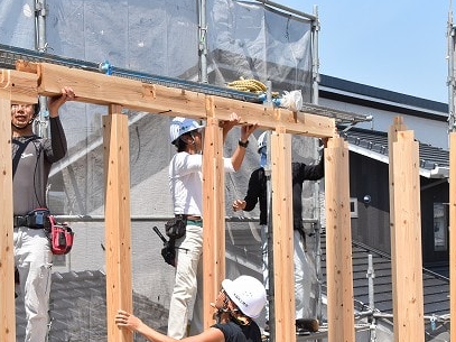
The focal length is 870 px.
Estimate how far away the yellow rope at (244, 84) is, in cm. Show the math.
Endpoints: (227, 83), (267, 88)
True size ≈ 30.2 cm
Apparent size = √((267 − 227)² + (88 − 83)²) = 40 px
Distance = focal length × true size ÷ apparent size = 870 × 30.2 ÷ 40 = 656.9 cm
